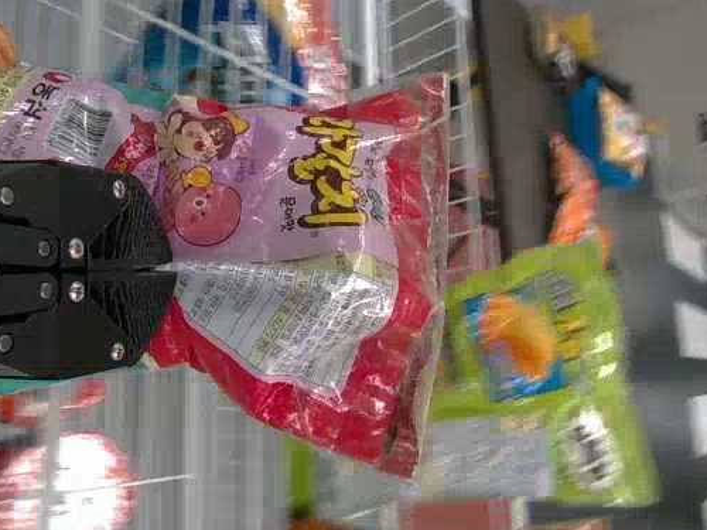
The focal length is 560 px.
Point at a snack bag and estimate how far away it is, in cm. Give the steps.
Pixel: (538, 404)
Edge pixels: (541, 248), (541, 496)
Span in pixels = 496 - 248 = 248 px
Real span: about 15.2 cm
Depth = focal length * real span / span in pixels = 560 * 15.2 / 248 = 34.3 cm
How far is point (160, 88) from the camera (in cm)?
49.1
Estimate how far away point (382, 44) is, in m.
0.540
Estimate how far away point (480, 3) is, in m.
1.244
